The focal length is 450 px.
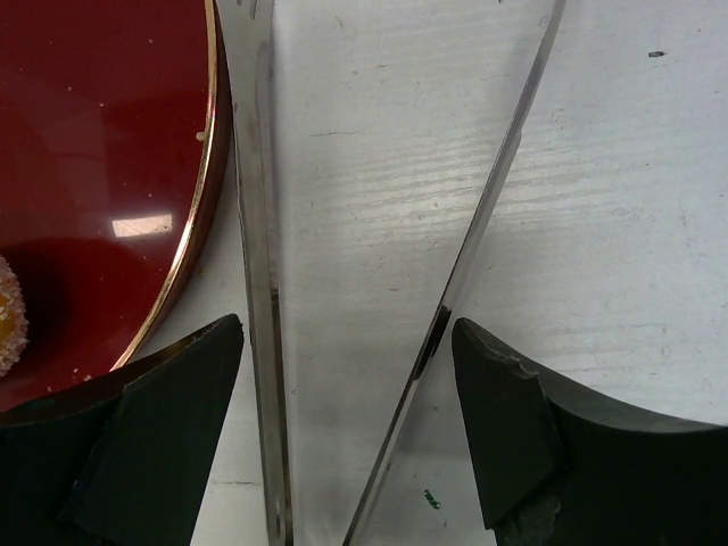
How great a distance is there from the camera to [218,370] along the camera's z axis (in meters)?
0.131

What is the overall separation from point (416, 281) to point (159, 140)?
11.1 centimetres

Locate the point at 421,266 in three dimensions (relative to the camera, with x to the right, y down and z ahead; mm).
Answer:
(20, -5, 156)

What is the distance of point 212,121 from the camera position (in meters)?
0.142

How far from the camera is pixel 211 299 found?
6.84 inches

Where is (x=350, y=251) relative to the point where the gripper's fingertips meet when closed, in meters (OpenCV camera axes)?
(0.001, -0.027, 0.011)

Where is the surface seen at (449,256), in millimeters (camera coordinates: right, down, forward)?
(29, -8, 154)

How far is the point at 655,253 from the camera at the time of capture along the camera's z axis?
5.52 inches

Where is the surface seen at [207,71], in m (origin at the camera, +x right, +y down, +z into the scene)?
(-0.057, -0.076, 0.161)

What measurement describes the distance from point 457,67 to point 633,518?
136 mm

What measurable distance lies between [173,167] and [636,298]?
0.555 ft

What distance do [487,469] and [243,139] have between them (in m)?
0.133

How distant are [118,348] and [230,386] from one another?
0.070 meters

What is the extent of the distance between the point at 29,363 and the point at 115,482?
15.2cm

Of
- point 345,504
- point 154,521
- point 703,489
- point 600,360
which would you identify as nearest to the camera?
point 703,489

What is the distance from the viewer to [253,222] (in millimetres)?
167

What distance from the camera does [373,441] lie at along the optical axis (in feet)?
0.542

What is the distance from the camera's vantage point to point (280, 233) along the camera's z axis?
0.543 ft

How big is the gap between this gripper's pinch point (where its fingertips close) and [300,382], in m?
0.035

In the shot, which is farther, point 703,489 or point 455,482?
point 455,482

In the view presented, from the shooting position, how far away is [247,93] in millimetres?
159

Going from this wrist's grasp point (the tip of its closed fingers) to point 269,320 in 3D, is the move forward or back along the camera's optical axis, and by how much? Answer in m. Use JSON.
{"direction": "forward", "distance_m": 0.019}

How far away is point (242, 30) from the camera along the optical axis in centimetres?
15.6

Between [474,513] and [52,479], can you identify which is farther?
[474,513]

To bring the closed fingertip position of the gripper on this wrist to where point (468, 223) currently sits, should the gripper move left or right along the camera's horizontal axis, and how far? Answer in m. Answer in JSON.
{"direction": "right", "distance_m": 0.042}

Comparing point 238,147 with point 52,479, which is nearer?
point 52,479

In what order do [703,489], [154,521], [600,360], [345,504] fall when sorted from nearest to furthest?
[703,489] < [154,521] < [600,360] < [345,504]
